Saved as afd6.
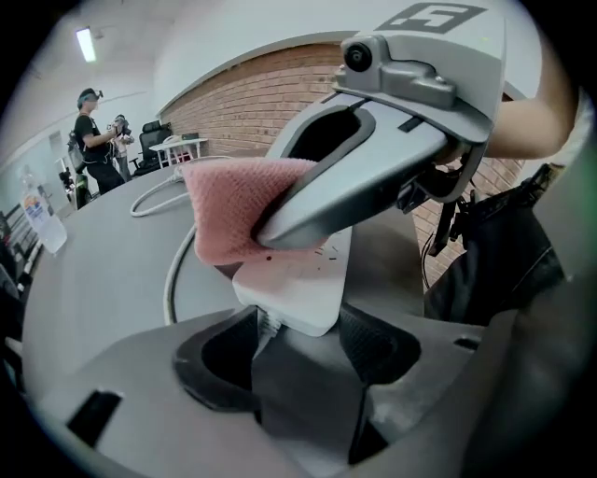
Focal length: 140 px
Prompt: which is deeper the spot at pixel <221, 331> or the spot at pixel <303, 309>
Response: the spot at pixel <303, 309>

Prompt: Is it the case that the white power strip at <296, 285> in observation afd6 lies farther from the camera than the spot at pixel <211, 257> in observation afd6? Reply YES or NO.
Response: YES

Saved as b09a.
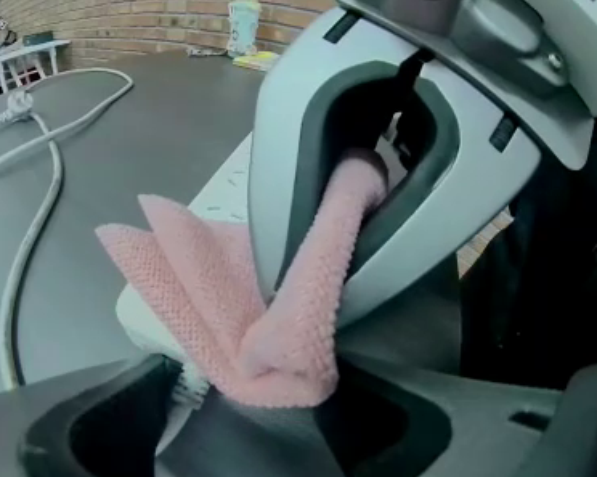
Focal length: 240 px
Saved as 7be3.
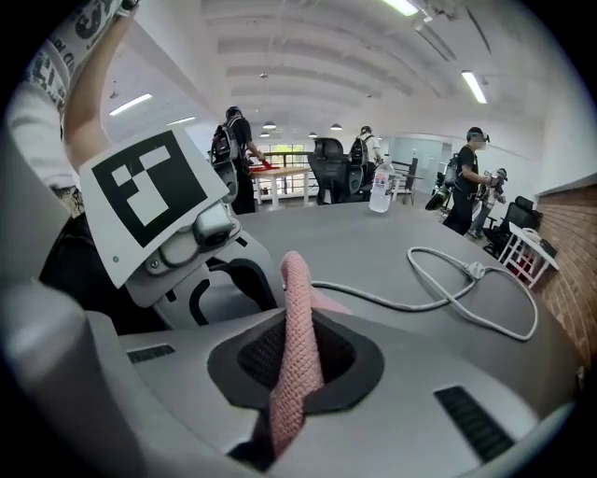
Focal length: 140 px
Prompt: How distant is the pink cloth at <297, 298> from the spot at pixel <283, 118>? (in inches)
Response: 222.7 inches

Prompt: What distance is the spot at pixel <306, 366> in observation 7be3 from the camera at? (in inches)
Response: 2.4 inches

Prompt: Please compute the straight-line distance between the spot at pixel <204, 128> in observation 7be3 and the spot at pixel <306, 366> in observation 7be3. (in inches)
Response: 234.5 inches

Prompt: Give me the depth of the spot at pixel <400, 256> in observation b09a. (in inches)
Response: 3.6 inches

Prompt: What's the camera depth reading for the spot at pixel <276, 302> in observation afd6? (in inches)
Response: 3.7 inches

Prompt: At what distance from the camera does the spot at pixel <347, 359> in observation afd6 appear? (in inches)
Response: 3.5 inches

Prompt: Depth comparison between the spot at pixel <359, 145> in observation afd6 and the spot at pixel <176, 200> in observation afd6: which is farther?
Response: the spot at pixel <176, 200> in observation afd6

